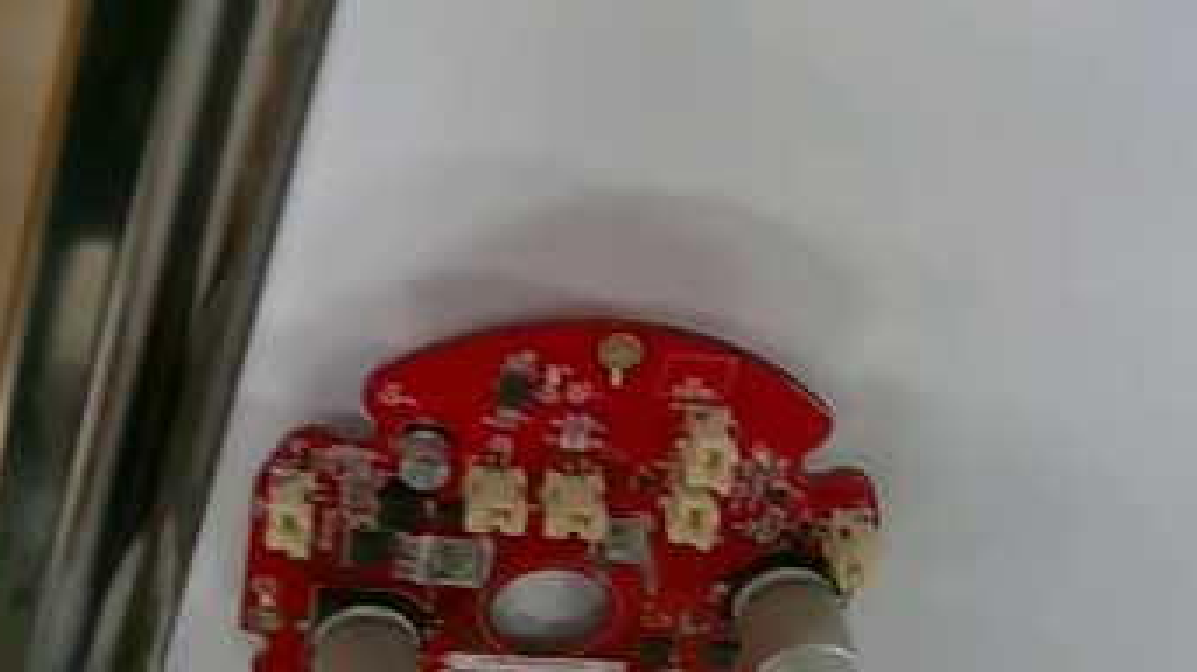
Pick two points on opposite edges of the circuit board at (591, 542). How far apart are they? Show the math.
Real span ≈ 9.1 cm
Edge pixels: (250, 542), (876, 542)
Span in the image = 876 - 250 = 626 px
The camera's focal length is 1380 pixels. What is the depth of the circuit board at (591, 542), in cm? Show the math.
Depth = focal length · real span / span in the image = 1380 · 9.1 / 626 = 20.1 cm
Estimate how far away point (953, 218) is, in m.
0.201
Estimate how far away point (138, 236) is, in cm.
15.8
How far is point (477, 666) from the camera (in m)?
0.211
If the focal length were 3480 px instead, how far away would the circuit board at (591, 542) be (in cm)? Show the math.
Depth = focal length · real span / span in the image = 3480 · 9.1 / 626 = 50.6 cm
